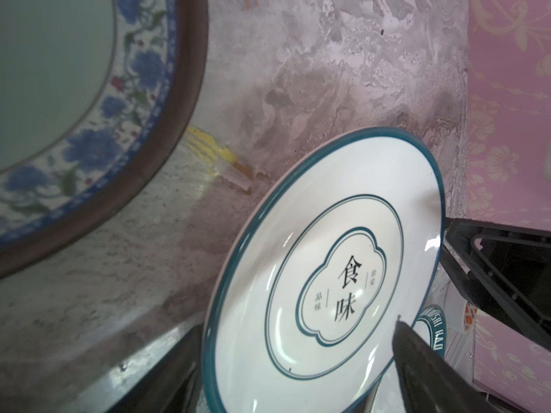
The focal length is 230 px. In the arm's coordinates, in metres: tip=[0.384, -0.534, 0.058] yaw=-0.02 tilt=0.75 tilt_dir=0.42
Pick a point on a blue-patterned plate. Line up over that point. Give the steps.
Blue-patterned plate: pixel (80, 143)
Going straight down, the gripper lands at: (269, 311)
Error right in the picture ≈ -0.058 m
Error up in the picture ≈ 0.071 m
Picture right, in the arm's axes = (cos(yaw), sin(yaw)) = (cos(-0.02), sin(-0.02)) = (1.000, -0.020)
Picture up, in the arm's axes = (-sin(yaw), cos(yaw)) = (0.020, 1.000)
Move = error right * picture right + error up * picture up = -0.058 * (1.000, -0.020) + 0.071 * (0.020, 1.000) = (-0.057, 0.072) m
Goal = tip + move = (0.384, -0.534) + (-0.057, 0.072) = (0.327, -0.462) m
Length of the move = sqrt((-0.057)^2 + 0.072^2) = 0.092 m
Lined up to begin with (within 0.02 m)? 0.092 >= 0.02, so no
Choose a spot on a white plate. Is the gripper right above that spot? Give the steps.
White plate: pixel (330, 221)
Going straight down, the gripper lands at: (269, 311)
Error right in the picture ≈ 0.039 m
Error up in the picture ≈ 0.035 m
Picture right, in the arm's axes = (cos(yaw), sin(yaw)) = (cos(-0.02), sin(-0.02)) = (1.000, -0.020)
Picture up, in the arm's axes = (-sin(yaw), cos(yaw)) = (0.020, 1.000)
Move = error right * picture right + error up * picture up = 0.039 * (1.000, -0.020) + 0.035 * (0.020, 1.000) = (0.040, 0.034) m
Goal = tip + move = (0.384, -0.534) + (0.040, 0.034) = (0.424, -0.500) m
Length of the move = sqrt(0.040^2 + 0.034^2) = 0.052 m
Lined up (within 0.02 m)? 0.052 >= 0.02, so no
